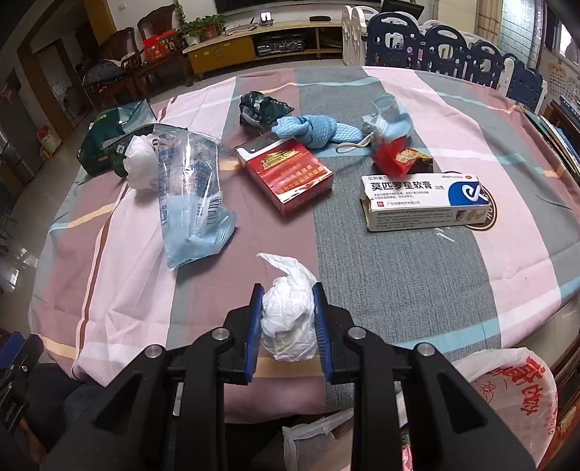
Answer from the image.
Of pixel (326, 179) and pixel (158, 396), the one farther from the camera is pixel (326, 179).
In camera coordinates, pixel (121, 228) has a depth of 222 mm.
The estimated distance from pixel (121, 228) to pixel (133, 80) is 2459 mm.
